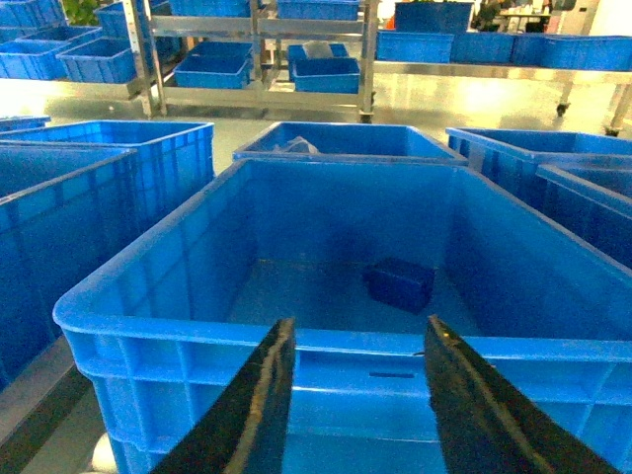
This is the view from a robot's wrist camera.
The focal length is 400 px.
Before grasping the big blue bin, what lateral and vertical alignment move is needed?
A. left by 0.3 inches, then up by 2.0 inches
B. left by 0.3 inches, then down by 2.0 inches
B
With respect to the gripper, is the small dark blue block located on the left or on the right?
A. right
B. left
A
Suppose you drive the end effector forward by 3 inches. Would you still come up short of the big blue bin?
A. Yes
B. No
B
